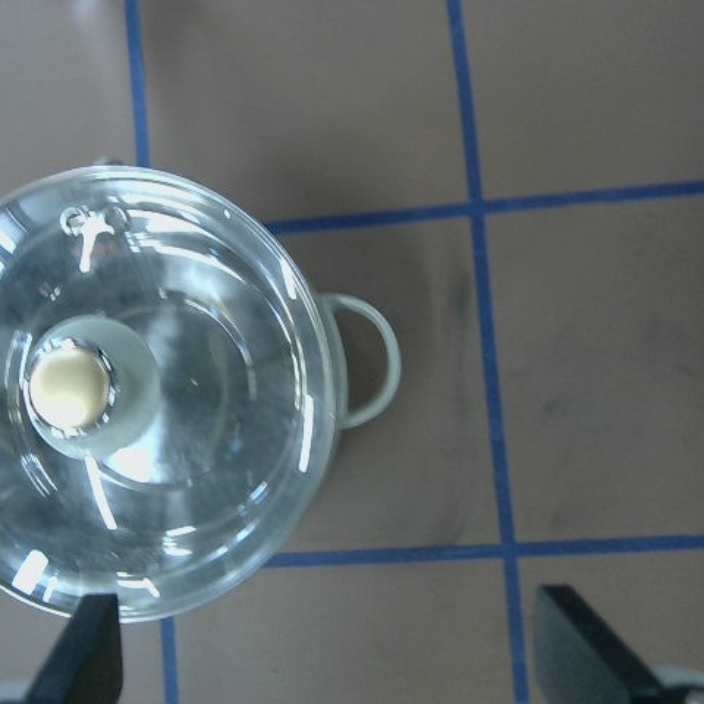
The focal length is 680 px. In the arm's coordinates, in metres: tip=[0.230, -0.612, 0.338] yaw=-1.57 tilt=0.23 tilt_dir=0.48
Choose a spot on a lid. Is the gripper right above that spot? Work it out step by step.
Lid: pixel (119, 402)
Spot straight below the gripper: (341, 481)
Gap right in the picture ≈ -0.105 m
Gap up in the picture ≈ 0.055 m
Picture right, in the arm's axes = (cos(yaw), sin(yaw)) = (cos(-1.57), sin(-1.57)) = (0.001, -1.000)
Picture up, in the arm's axes = (-sin(yaw), cos(yaw)) = (1.000, 0.001)
Move = gap right × picture right + gap up × picture up = -0.105 × (0.001, -1.000) + 0.055 × (1.000, 0.001) = (0.055, 0.105) m
New position = tip + move = (0.230, -0.612) + (0.055, 0.105) = (0.285, -0.507) m
Distance to move = √(0.055² + 0.105²) = 0.119 m
Lined up (within 0.02 m)? 0.119 ≥ 0.02, so no
